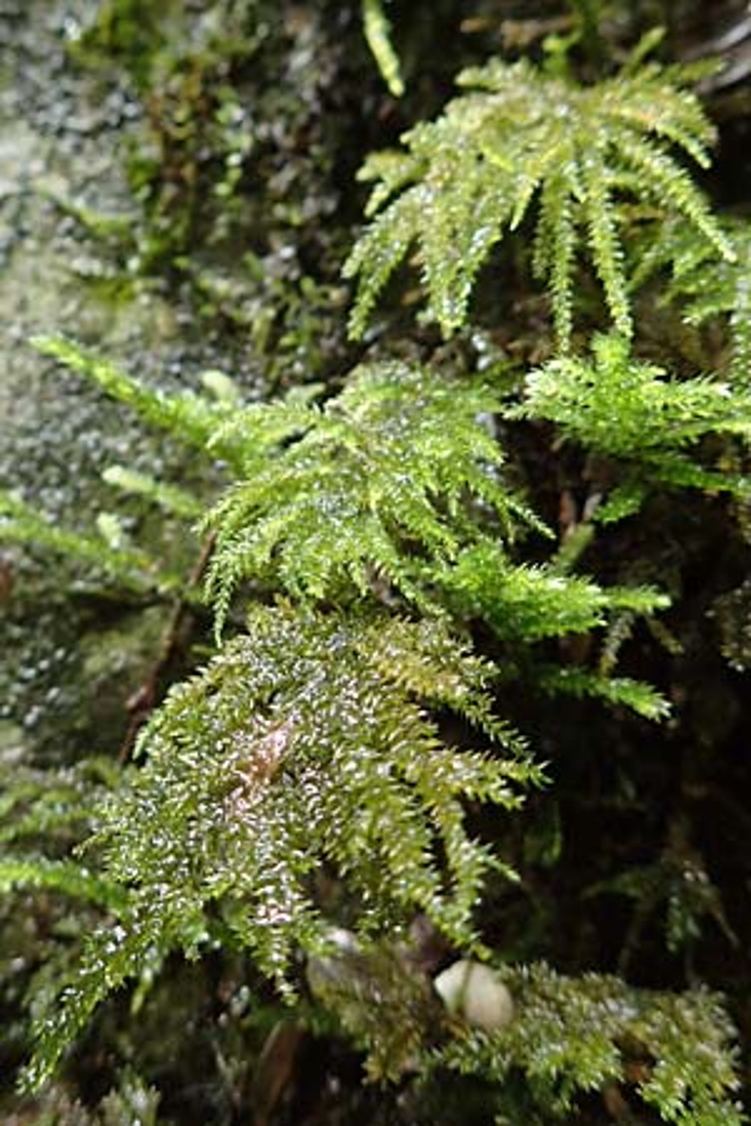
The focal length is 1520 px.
Q1. real length of the dark green foliage located at (296,799)?
A1. 3.1 centimeters.

Q2. Please report the distance between the lens and the dark green foliage located at (296,799).
A2. 7.7 centimeters.

